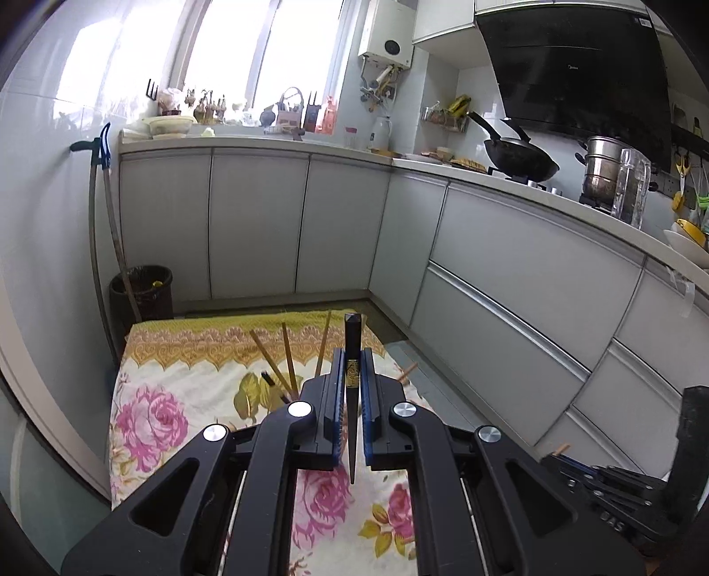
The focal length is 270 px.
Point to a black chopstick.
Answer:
(353, 390)

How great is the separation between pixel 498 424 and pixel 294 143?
1289 millimetres

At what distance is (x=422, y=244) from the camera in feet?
3.523

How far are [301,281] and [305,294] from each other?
81 mm

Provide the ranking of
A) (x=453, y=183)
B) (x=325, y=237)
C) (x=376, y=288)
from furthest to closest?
(x=376, y=288) > (x=325, y=237) > (x=453, y=183)

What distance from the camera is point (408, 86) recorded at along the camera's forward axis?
4.533ft

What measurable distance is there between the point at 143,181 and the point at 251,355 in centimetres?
83.5

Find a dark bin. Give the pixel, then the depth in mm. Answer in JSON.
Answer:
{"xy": [142, 293], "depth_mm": 681}

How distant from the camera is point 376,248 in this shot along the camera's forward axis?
1.388m

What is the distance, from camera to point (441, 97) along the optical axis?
1.343 m

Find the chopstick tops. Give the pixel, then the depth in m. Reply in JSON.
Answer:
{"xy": [286, 350], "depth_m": 0.557}

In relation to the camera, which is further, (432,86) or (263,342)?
(432,86)

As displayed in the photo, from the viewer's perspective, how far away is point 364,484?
0.334 metres

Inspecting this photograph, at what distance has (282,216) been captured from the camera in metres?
1.097

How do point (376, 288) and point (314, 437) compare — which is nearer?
point (314, 437)

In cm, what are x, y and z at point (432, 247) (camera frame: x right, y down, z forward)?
(30.2, -16.6, 102.5)

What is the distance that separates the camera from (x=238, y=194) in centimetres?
96.9

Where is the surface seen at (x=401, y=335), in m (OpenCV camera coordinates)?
(0.225, 0.219, 1.293)

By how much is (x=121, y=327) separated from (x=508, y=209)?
135.1cm

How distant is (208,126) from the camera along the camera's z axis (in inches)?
46.18
